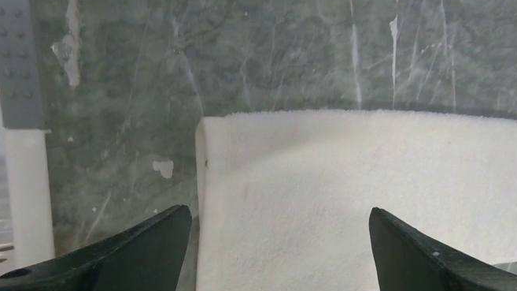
Operator: Is the off-white towel at [505, 186] rightward of where the gripper currently is?
Robot: Yep
Operator: In the direction the gripper is pointing, how far off is the off-white towel at [505, 186]? Answer in a sentence.
Robot: The forward offset of the off-white towel at [505, 186] from the gripper's fingertips along the gripper's pointing direction is 13.8cm.
